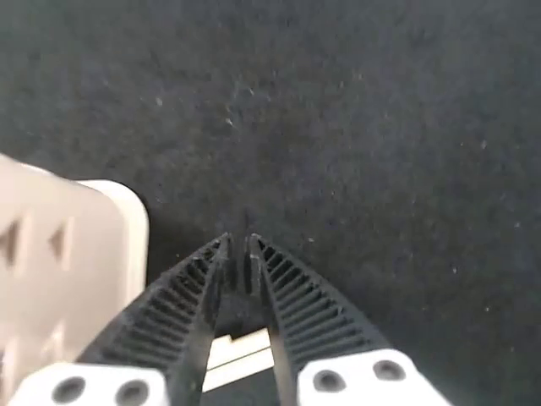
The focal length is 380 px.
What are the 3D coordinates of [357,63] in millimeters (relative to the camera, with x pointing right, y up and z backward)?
(35, 51, -147)

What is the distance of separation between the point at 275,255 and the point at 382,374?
4.5 centimetres

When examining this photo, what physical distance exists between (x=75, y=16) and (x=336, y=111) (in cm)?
12.0

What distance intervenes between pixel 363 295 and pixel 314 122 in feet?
0.217

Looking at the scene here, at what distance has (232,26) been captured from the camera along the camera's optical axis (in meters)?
0.155

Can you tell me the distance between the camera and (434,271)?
0.134m

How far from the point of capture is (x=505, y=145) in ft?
0.446

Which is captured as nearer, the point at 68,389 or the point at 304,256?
the point at 68,389

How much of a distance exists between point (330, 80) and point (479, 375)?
11.6 cm

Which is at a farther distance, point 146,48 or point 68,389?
point 146,48

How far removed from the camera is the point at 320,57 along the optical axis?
0.488ft

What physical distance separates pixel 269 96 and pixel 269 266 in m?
0.070

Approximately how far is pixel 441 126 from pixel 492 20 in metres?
0.045

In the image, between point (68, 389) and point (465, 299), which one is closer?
point (68, 389)

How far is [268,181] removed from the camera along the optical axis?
0.146 meters

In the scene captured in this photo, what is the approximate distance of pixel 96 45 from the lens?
0.534 feet

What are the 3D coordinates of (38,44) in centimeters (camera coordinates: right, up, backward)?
(-9.8, 6.6, -16.7)

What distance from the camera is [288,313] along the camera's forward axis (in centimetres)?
9.5

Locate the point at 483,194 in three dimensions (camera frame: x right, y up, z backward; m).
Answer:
(0.076, 0.001, -0.135)

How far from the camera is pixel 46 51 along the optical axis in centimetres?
16.6

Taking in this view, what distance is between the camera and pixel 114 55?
161 mm
